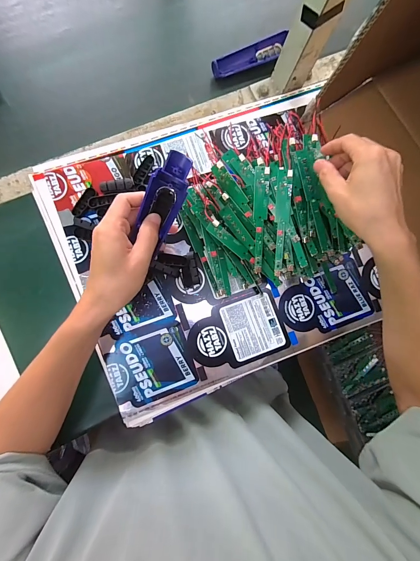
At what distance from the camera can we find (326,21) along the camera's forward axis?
356mm

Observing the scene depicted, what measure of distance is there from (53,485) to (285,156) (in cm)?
49.6

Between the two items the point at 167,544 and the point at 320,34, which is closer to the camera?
the point at 167,544

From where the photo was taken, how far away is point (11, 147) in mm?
451

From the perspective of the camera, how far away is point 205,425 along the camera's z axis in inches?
16.23

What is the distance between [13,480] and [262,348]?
0.322 m

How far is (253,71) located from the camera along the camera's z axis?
0.474 metres

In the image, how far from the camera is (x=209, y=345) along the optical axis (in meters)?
0.408

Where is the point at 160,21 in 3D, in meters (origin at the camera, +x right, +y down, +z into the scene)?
(-0.085, -0.440, 0.479)

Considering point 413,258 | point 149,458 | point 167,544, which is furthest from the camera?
point 149,458

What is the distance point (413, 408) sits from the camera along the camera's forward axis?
320 mm

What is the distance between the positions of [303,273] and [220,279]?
0.118 meters

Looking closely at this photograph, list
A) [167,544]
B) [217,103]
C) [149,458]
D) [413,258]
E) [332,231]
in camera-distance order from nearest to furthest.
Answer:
1. [167,544]
2. [413,258]
3. [149,458]
4. [332,231]
5. [217,103]

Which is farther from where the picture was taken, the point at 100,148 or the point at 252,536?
the point at 100,148

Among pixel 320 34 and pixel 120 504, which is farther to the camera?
pixel 320 34

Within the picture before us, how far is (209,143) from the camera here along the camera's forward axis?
441mm

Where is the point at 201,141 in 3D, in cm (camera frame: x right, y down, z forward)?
(-1.4, -21.7, 44.0)

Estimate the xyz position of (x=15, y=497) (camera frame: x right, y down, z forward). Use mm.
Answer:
(-190, 211, 274)

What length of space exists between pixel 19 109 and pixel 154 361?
44.3 centimetres

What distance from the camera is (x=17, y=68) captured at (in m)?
0.441

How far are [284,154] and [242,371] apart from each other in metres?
0.304

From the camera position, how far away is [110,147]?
1.401ft

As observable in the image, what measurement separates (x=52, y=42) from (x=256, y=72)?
33.4cm
